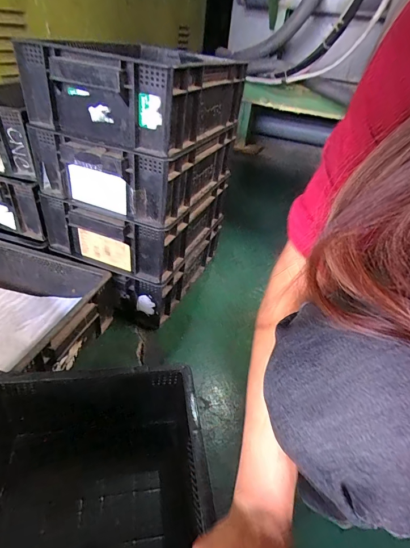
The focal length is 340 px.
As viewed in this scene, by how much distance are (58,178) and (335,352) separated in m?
0.52

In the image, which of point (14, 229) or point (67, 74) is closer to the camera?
point (67, 74)

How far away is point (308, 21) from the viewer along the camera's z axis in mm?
1403

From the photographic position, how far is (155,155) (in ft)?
1.52

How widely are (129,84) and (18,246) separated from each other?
0.38m

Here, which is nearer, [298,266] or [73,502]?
[298,266]

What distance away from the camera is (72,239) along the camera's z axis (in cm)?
60.1

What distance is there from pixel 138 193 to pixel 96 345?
0.963 feet

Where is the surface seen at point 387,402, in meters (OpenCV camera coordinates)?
(0.079, 0.056, 0.144)

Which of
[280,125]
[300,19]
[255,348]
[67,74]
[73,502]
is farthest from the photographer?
[280,125]

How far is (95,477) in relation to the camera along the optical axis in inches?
16.57

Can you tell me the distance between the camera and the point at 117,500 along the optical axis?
410 mm

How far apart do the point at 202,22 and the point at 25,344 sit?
1.62 m

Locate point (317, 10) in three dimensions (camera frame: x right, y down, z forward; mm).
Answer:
(461, -1075, 1381)

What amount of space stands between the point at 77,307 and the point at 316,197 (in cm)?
40.0

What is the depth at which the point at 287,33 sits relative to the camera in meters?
1.41

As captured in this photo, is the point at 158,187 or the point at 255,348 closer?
the point at 255,348

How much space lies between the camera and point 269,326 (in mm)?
325

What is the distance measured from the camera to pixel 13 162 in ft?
1.93

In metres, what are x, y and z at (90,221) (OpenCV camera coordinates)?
(-0.189, -0.087, 0.556)

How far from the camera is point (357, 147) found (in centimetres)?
21.0

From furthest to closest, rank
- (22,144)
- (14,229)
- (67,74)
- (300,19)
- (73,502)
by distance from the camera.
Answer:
(300,19) > (14,229) > (22,144) > (67,74) > (73,502)

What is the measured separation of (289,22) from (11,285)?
1502mm
